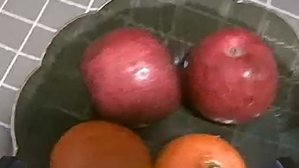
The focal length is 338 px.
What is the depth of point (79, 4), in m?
0.31
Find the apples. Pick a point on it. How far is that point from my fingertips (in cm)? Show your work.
Where the fingertips would meet: pixel (144, 154), depth ≈ 13.1 cm
Apples: pixel (230, 75), depth ≈ 22.3 cm
Ahead = object depth - fingertip depth = 22.3 - 13.1 = 9.2 cm
Right of the fingertips ≈ 5.8 cm
Down from the fingertips ≈ -2.9 cm
Total distance = √(ahead² + right² + down²) = √(9.2² + 5.8² + (-2.9)²) = 11.3 cm
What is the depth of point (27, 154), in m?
0.21
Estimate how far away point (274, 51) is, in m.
0.27
